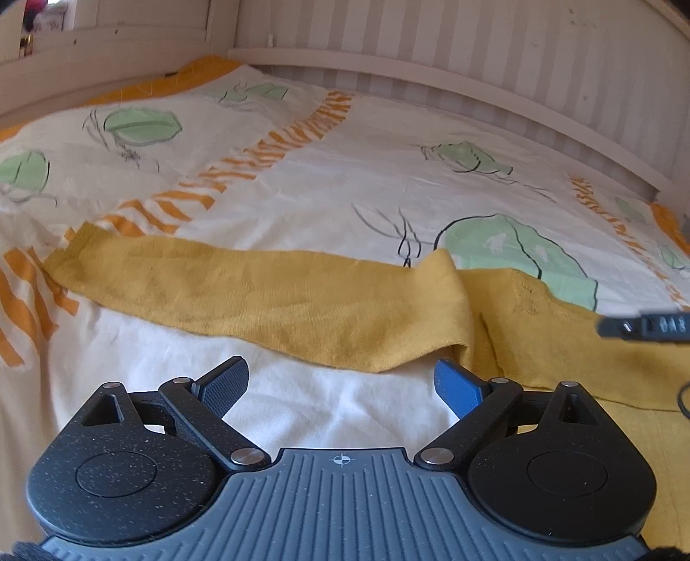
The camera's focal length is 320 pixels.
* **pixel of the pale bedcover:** (302, 181)
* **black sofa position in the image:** Black sofa not found
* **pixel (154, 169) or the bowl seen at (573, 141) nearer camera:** No bowl in this image
